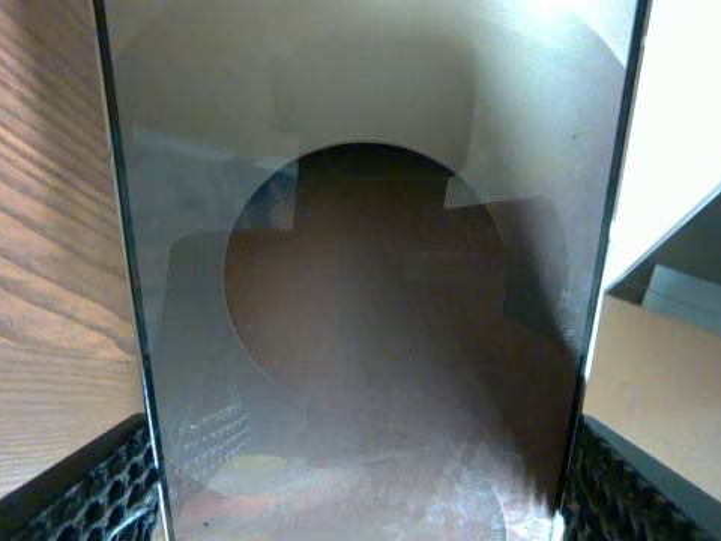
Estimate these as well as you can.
Q1. Please identify which of the spot at (364, 157) and the spot at (24, 229) is nearest the camera.
A1. spot at (364, 157)

Q2. distance camera the spot at (442, 111)
[centimetres]
A2. 7.5

Q3. Is the distance from the camera to the spot at (688, 472) smaller than the distance from the camera to the spot at (17, 269)?
A3. no

Q4. How far does the camera sit from the spot at (720, 421)? [centimetres]
A4. 76.7

Q5. The spot at (266, 218) is how far from the camera? [centimetres]
A5. 8.0

Q6. If you measured straight from the spot at (266, 218) to the spot at (17, 269) with a ruler, what would you get? [centimetres]
A6. 21.8

Q7. Please estimate how far the spot at (442, 111) lies from the spot at (720, 421). [centimetres]
A7. 92.9

